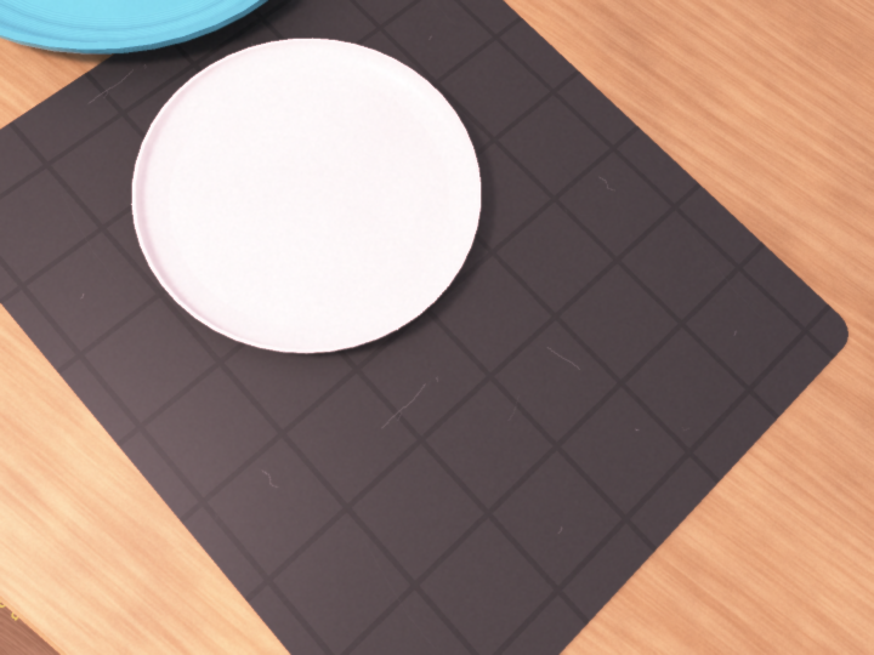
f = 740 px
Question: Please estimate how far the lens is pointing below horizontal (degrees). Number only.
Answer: 73

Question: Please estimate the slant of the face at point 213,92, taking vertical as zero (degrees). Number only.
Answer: 68

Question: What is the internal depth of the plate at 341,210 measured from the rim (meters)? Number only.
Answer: 0.008

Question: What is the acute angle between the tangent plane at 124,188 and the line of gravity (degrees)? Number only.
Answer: 90

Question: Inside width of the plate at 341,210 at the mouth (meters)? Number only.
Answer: 0.132

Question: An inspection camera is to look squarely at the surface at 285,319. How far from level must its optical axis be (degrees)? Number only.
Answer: 89

